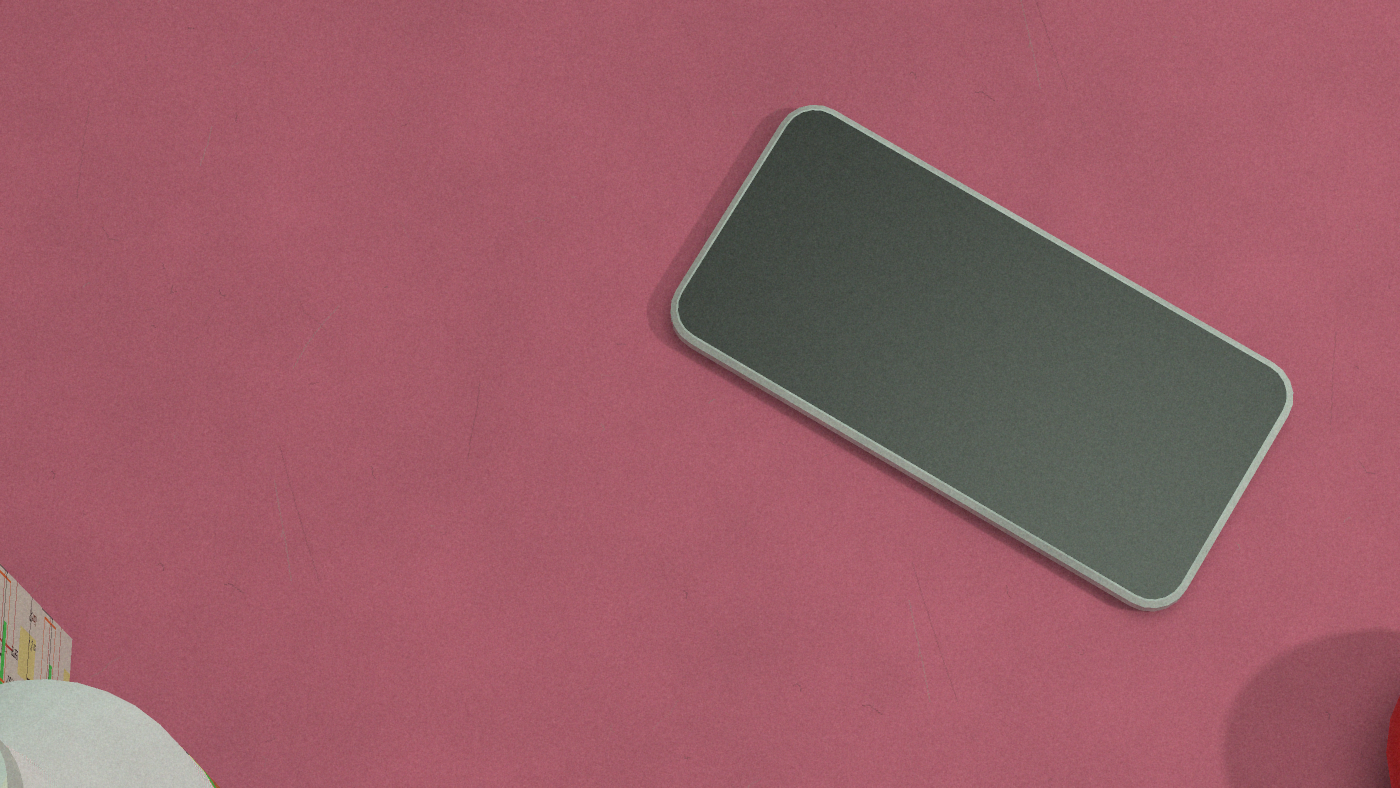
> Find the distance between the phone near [982, 357] and point [384, 383]. No need to be exact.
0.16 m.
> Tell me the distance between the camera and point [1396, 787]. No need to be exact.
0.96 m.
> Could you check if the phone near [982, 357] is closer to the camera than 0.47 m? Yes or no?
No.
> Range to point [586, 383]? No need to be exact.
1.02 m.
> Could you estimate how far point [1166, 509] is from the camera? No need to be exact.
1.00 m.
